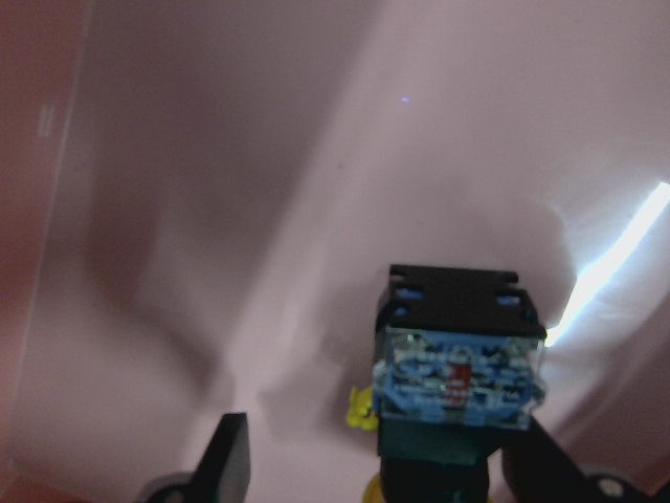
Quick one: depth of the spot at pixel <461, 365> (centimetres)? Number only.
10.3
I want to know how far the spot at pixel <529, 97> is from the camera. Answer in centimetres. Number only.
10.7
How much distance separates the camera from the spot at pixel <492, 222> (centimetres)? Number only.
12.0
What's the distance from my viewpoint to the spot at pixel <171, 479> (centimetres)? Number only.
16.7
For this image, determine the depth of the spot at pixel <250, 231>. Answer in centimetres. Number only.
12.6
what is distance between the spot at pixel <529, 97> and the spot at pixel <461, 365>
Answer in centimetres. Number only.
6.0
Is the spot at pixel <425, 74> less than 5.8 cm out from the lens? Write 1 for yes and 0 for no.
0
